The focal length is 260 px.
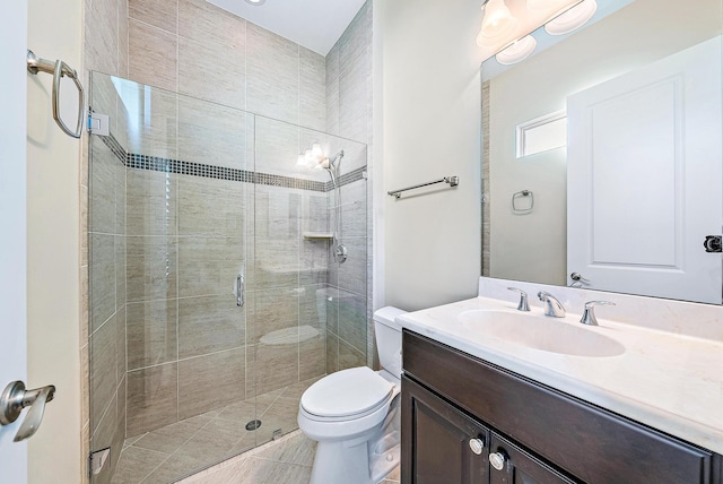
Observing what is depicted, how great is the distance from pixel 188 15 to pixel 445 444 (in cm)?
274

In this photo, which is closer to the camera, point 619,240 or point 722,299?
point 722,299

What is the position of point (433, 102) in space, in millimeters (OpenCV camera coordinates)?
(400, -778, 1462)

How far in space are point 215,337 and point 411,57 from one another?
7.19 ft

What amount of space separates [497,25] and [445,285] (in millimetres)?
1203

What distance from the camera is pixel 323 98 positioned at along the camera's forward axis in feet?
7.70

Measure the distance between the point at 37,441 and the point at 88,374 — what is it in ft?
1.07

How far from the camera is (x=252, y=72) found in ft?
6.53

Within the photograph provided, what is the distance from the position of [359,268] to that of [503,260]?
3.30ft

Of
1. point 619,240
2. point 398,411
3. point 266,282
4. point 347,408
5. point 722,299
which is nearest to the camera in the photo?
point 722,299

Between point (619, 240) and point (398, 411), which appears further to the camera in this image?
point (398, 411)

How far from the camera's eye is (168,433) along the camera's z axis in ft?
5.12

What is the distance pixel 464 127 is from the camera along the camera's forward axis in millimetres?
1294

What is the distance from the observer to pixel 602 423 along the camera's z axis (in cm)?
48

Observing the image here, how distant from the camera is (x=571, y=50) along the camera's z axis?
0.98 metres

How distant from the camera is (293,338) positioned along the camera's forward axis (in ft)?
6.61

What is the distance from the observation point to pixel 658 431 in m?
0.42

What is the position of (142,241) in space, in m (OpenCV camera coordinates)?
(-1.28, 0.00, 1.53)

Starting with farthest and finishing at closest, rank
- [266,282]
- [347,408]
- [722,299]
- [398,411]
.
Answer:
[266,282] > [398,411] > [347,408] > [722,299]

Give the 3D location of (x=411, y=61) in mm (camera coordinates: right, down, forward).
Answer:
(305, -1093, 1591)

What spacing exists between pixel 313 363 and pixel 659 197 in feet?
6.95

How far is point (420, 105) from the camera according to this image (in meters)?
1.54
